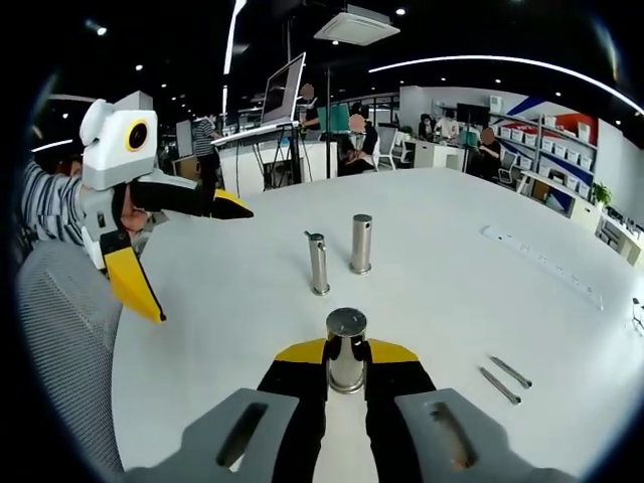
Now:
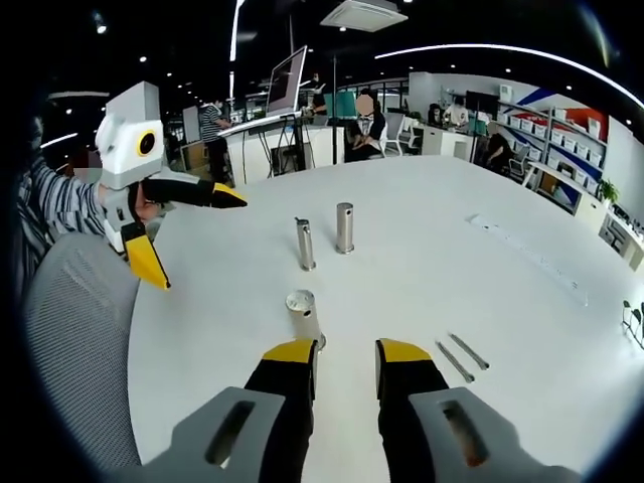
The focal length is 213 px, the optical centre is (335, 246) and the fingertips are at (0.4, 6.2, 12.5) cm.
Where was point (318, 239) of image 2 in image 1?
[331, 258]
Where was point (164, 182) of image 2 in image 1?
[156, 186]
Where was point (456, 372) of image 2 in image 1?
[501, 395]
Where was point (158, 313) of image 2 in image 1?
[149, 344]
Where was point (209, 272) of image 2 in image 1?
[207, 294]
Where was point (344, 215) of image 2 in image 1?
[362, 229]
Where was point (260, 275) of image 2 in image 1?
[265, 299]
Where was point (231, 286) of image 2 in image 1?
[233, 312]
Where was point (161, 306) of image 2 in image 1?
[152, 335]
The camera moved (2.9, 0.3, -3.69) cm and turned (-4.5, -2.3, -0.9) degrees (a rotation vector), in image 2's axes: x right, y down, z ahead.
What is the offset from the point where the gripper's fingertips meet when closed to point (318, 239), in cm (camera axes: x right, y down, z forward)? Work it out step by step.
Same point in image 1: (331, 258)
Lens distortion: small
With the camera's turn undone = (331, 258) rotated by (4.5, 2.3, 0.9) degrees = (339, 241)
Parallax in x = 339 - 318 = 21 px
Pixels from centre = 339 - 335 = 4 px
Depth = (focal length * move right - pixels from centre * move ahead) / parallax = (213 * 2.9 - 4 * (-3.69)) / 21 = (617.7 - (-14.76)) / 21 = 632.46 / 21 = 30.1 cm
Right of the camera = (x - centre x) * depth / focal length = (318 - 335) * 30.1 / 213 = -2.4 cm
Down from the camera = (y - centre y) * depth / focal length = (239 - 246) * 30.1 / 213 = -1.0 cm
Offset = (right, down, depth) - fingertips = (-2.4, -1.0, 30.1) - (0.4, 6.2, 12.5) = (-2.8, -7.2, 17.6) cm
Between the fingers? no
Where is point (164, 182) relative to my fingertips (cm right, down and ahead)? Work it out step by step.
Same point in image 1: (156, 186)
Lens distortion: too large to triangulate
Depth: about 17.3 cm
Right of the camera: about -19.2 cm
Down from the camera: about -7.1 cm
Offset = (right, down, depth) - fingertips = (-19.2, -7.1, 17.3) - (0.4, 6.2, 12.5) = (-19.6, -13.3, 4.8) cm
Between the fingers? no
